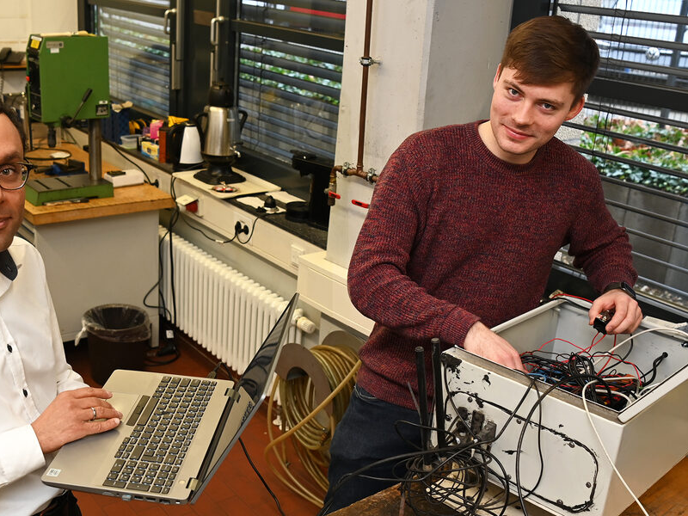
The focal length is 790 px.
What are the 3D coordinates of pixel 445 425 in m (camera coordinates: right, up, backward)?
(0.17, -0.29, -1.34)

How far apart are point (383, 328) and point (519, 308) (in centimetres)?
28

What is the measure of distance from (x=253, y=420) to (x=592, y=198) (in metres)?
1.98

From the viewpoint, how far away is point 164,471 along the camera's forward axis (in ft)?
4.60

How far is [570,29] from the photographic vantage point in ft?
4.53

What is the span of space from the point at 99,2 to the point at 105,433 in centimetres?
392

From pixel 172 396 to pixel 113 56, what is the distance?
12.3ft

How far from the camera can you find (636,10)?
2188 mm

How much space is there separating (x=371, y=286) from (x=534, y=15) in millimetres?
1317

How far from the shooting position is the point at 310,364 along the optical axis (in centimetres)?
254

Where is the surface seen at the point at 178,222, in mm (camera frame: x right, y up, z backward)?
(-810, 175, -3880)

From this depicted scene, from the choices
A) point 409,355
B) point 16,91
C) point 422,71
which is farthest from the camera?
point 16,91

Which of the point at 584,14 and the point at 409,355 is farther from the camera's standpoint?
the point at 584,14

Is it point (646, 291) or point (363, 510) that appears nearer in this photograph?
point (363, 510)

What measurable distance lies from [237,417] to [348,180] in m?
1.30

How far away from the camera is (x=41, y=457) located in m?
1.40

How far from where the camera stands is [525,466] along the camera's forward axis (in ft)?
4.16

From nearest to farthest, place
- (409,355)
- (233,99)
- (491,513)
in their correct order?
(491,513)
(409,355)
(233,99)

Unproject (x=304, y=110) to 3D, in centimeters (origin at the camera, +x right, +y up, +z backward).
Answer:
(-17, 64, -342)

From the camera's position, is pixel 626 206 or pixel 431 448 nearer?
pixel 431 448

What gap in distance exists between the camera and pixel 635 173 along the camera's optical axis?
7.44 ft

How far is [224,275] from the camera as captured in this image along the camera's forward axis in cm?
332

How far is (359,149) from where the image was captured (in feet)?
8.09
